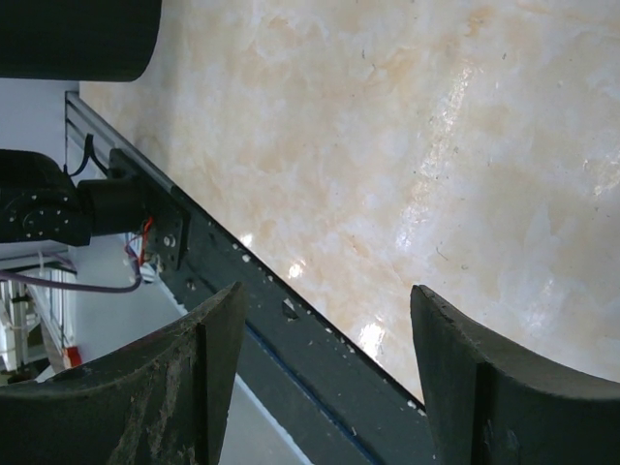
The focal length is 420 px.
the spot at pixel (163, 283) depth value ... 499 mm
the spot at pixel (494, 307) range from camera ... 210 mm
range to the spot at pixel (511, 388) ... 63 mm
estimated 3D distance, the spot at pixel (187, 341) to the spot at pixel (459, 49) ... 191 mm
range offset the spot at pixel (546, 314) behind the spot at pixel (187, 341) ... 96 mm
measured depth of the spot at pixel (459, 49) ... 206 mm
